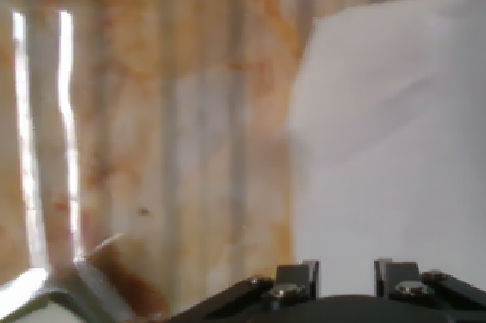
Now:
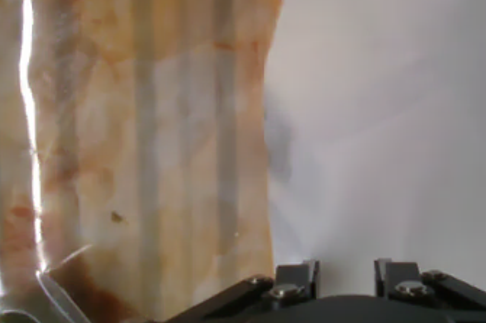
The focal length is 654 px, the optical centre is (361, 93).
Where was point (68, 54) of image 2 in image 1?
[103, 74]
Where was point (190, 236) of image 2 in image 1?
[207, 230]
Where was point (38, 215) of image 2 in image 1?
[75, 209]
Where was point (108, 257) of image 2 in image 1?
[136, 246]
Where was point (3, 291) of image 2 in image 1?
[47, 273]
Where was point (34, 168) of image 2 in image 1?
[71, 170]
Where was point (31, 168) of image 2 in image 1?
[68, 170]
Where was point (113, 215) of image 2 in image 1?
[141, 210]
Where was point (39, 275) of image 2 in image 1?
[76, 261]
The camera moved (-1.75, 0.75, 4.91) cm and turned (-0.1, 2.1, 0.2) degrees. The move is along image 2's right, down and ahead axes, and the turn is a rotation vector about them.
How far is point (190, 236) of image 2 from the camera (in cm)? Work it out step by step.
In image 1: (207, 230)
Lens distortion: small
With the camera's turn undone = (207, 230) rotated by (0.1, -2.1, -0.2) degrees = (182, 231)
Disparity in x = 182 - 190 = -8 px, too small to triangulate
Estimated depth ≈ 33.2 cm
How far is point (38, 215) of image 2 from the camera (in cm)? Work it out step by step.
In image 1: (75, 209)
Lens distortion: small
With the camera's turn undone = (75, 209) rotated by (0.1, -2.1, -0.2) degrees = (46, 211)
Disparity in x = 46 - 38 = 8 px, too small to triangulate
Estimated depth ≈ 33.3 cm
